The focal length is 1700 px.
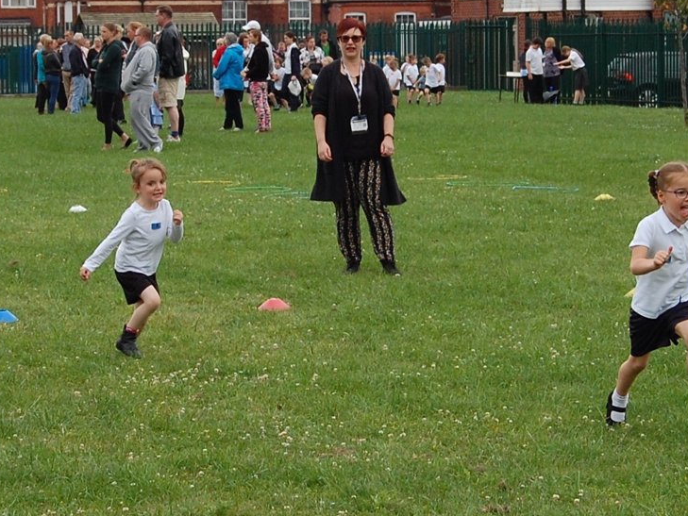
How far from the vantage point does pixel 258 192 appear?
18.8 metres

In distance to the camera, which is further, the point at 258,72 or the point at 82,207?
the point at 258,72

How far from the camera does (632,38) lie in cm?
4102

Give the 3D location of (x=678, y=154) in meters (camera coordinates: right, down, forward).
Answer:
(4.70, -1.46, 23.86)

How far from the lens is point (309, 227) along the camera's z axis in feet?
50.8

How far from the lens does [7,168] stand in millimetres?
22234

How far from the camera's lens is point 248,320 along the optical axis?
1097 centimetres

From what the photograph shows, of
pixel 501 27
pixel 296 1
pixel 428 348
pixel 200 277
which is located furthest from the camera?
pixel 296 1

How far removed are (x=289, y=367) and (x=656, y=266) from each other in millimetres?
2437

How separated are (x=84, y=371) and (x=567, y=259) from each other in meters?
5.05

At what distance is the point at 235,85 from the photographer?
1143 inches

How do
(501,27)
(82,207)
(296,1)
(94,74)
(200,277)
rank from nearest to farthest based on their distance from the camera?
(200,277) < (82,207) < (94,74) < (501,27) < (296,1)

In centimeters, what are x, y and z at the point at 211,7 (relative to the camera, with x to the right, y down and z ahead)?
(-573, -1088, 7340)

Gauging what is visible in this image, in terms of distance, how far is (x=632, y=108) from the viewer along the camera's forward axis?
124 ft

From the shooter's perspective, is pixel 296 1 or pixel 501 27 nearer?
pixel 501 27

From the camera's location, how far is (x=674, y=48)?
39.8 meters

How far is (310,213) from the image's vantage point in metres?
16.6

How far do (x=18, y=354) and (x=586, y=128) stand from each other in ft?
69.2

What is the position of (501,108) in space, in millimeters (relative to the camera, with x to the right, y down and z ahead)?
(3457, -3272, 37175)

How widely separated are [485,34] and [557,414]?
41.7m

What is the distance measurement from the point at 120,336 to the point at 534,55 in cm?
3116

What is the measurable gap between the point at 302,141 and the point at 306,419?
1887cm

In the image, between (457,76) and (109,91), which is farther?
(457,76)
